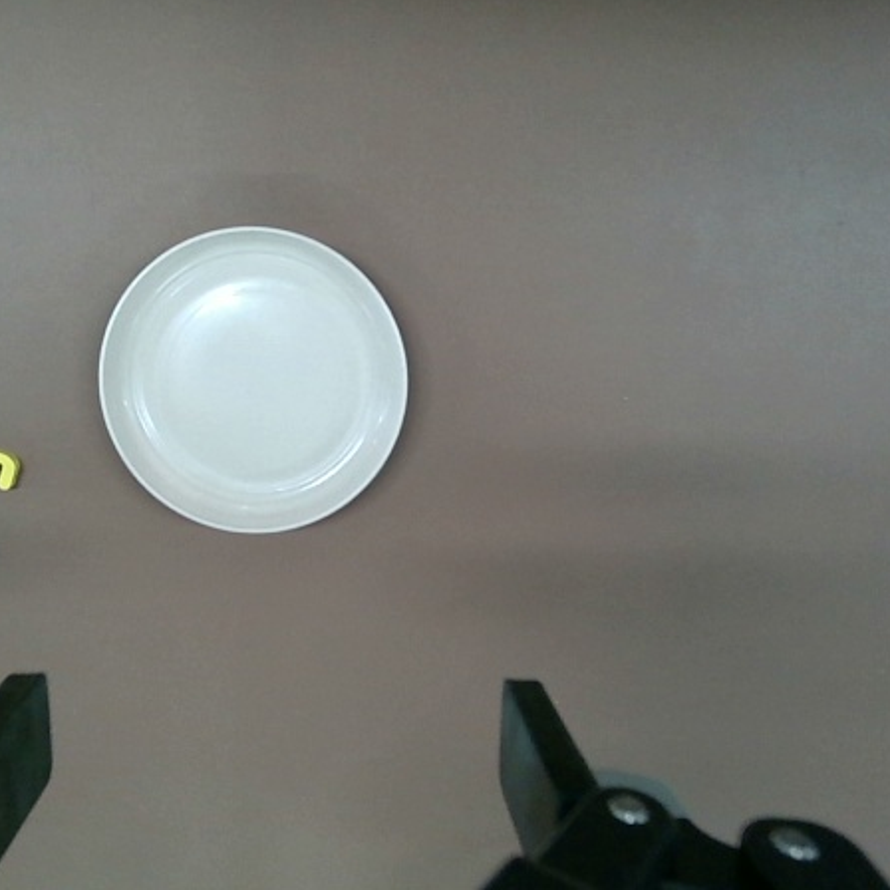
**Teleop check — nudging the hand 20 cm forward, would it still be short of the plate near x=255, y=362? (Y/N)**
Y

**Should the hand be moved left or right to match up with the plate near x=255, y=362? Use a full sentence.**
To line up with the plate near x=255, y=362, the gripper must shift left.

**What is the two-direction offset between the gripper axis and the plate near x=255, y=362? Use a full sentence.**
The sideways and vertical offset from the gripper's axis to the plate near x=255, y=362 is 3.7 cm left and 5.5 cm up.

